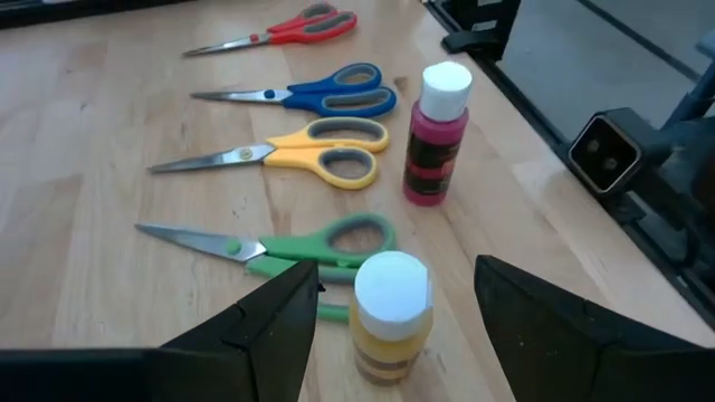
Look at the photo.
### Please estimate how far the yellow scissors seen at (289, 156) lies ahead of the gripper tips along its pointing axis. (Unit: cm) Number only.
18.4

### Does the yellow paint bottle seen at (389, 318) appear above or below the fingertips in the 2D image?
below

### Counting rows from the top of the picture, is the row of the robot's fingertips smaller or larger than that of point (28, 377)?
smaller

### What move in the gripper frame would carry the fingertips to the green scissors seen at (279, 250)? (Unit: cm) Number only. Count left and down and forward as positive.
[6.3, 5.3, 11.5]

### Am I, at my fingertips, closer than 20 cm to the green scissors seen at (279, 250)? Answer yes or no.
yes

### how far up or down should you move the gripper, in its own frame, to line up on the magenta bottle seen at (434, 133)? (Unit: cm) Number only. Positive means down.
-2.3

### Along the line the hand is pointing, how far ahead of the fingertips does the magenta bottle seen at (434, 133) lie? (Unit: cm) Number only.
11.2

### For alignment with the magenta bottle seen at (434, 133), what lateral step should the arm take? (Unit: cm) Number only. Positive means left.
-3.2

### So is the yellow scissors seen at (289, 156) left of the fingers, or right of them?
left

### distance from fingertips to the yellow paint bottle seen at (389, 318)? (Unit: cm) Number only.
2.3

